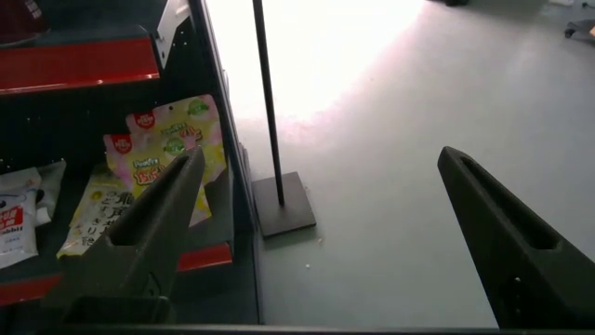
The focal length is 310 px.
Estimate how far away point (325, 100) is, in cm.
179.7
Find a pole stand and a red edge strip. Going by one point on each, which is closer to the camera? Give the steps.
Pole stand: pixel (288, 218), depth ~ 123.6 cm
Red edge strip: pixel (87, 64), depth ~ 30.5 cm
Compare the depths: 30.5 < 123.6
Answer: red edge strip
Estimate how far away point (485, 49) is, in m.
2.230
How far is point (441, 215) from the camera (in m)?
1.302
